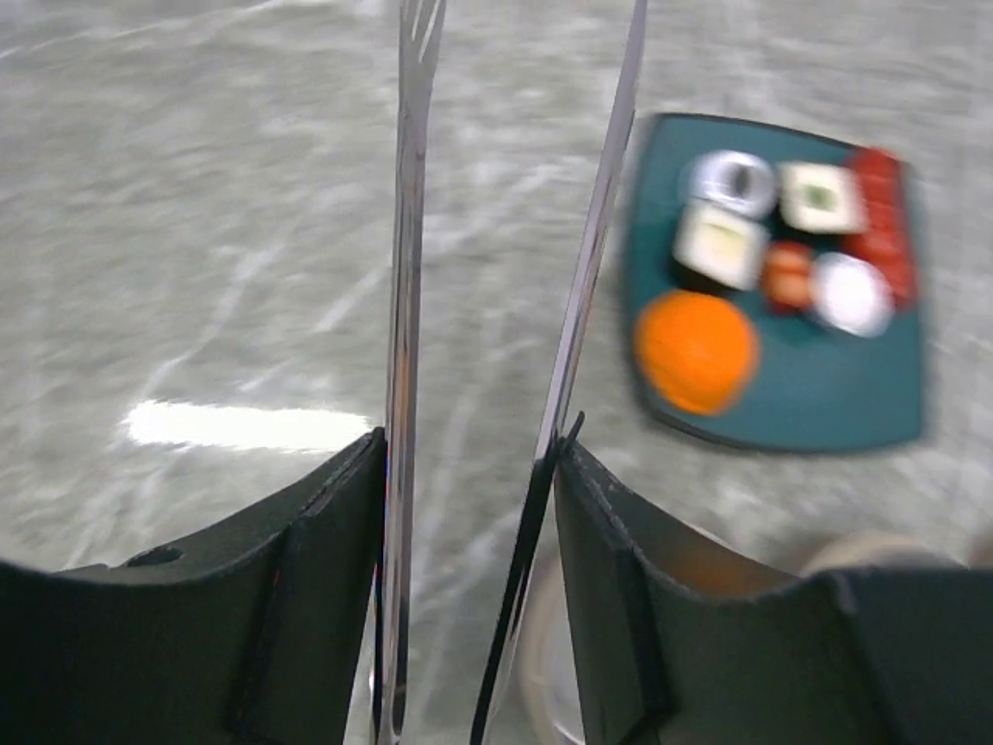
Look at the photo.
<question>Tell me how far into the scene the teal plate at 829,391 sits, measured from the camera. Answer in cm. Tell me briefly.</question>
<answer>The teal plate at 829,391 has a depth from the camera of 32.9 cm.</answer>
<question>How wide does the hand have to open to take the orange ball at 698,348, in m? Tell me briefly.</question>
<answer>From the image, the width of the orange ball at 698,348 is estimated at 0.062 m.</answer>
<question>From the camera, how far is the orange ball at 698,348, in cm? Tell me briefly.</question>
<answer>The estimated depth of the orange ball at 698,348 from the camera is 28.7 cm.</answer>
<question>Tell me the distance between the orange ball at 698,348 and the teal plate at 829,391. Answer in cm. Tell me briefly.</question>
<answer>Going straight from the orange ball at 698,348 to the teal plate at 829,391 covers 9.8 cm.</answer>
